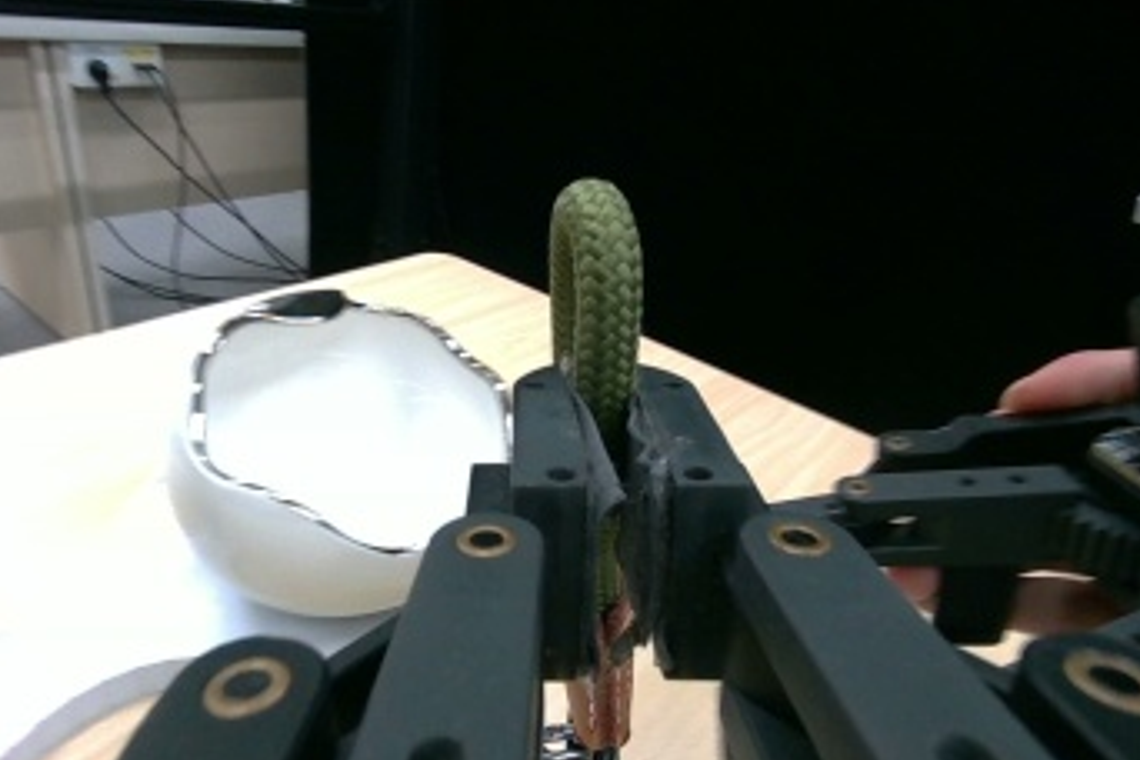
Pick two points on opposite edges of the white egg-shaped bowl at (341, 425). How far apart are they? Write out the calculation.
True size ~ 13.3 cm
Edges: (227, 577), (419, 317)
Size in the image = sqrt((419 - 227)**2 + (577 - 317)**2) = 323 px
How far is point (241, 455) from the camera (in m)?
0.285
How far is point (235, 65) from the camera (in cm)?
155.8
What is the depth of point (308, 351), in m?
0.309
